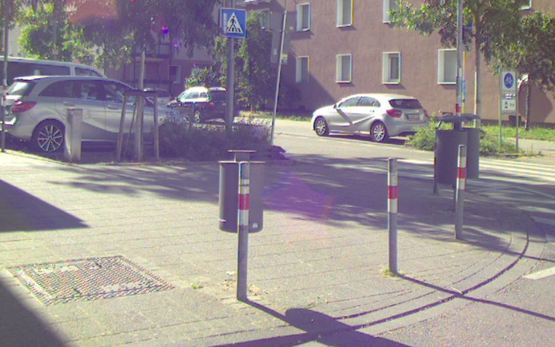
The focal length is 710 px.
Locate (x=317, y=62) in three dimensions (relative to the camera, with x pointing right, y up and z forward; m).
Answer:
(2.07, 5.60, 37.26)

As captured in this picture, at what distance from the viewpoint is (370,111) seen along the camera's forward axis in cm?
2187

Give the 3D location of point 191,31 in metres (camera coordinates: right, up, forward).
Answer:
(-1.41, 2.22, 11.32)

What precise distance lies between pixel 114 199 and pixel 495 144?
12.9 metres

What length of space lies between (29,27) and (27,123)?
116 ft

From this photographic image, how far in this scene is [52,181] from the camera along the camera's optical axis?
900 centimetres

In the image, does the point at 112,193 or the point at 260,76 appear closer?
the point at 112,193

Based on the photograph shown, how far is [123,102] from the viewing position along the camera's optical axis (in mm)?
14762

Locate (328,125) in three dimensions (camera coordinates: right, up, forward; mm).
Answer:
(1639, 1521, 23725)

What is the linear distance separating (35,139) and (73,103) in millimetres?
1035

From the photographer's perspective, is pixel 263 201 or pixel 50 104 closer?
pixel 263 201

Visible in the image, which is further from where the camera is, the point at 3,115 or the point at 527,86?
the point at 527,86

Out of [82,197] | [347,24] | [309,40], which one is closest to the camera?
[82,197]

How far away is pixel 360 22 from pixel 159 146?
883 inches

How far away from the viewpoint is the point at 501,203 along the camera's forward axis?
9164 mm

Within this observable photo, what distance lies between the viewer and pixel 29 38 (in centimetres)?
4558

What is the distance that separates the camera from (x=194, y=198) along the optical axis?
27.2ft

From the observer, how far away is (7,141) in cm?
1382

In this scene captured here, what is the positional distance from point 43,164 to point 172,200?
3.55 meters

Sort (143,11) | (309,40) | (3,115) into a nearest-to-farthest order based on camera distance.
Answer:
(143,11), (3,115), (309,40)

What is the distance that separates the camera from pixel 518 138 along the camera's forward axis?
22.0m

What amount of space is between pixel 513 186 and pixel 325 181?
2762mm

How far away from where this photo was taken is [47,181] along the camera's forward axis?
899cm
